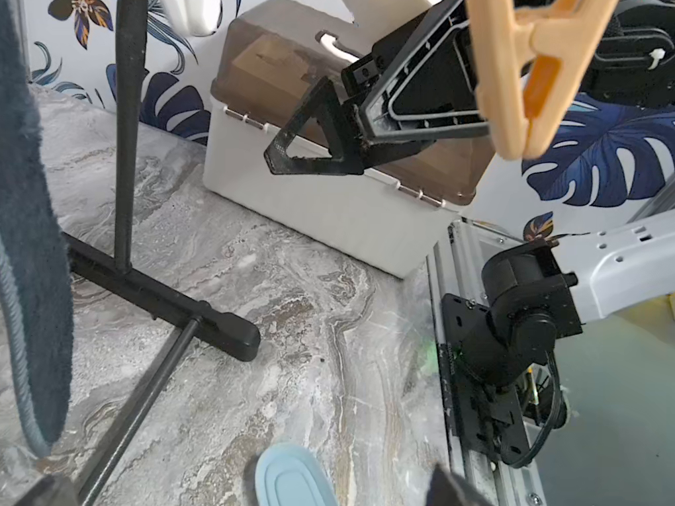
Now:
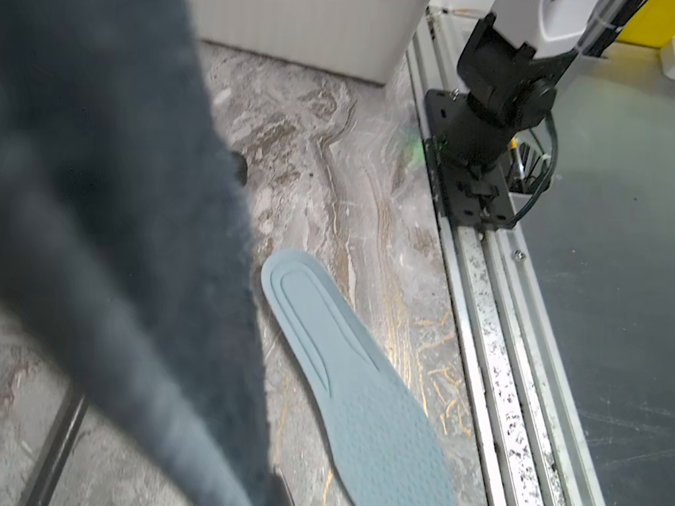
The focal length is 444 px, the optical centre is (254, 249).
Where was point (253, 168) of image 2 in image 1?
[265, 342]
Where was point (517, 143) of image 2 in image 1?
[533, 368]
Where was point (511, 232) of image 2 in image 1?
[526, 470]
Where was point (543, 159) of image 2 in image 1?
[559, 390]
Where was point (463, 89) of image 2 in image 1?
[481, 301]
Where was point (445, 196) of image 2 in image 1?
[457, 412]
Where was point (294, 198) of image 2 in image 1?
[302, 383]
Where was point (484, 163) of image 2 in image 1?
[499, 385]
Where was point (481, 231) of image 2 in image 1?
[494, 461]
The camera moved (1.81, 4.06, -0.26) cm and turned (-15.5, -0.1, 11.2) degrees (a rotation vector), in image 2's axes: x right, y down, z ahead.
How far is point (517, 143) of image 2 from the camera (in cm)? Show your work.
Same point in image 1: (533, 368)
Lens distortion: small, but non-square pixels can throw off triangulation
Estimated depth ≈ 47.9 cm
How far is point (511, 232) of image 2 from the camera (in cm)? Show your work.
Same point in image 1: (526, 470)
Lens distortion: small, but non-square pixels can throw off triangulation
Estimated depth ≈ 46.5 cm
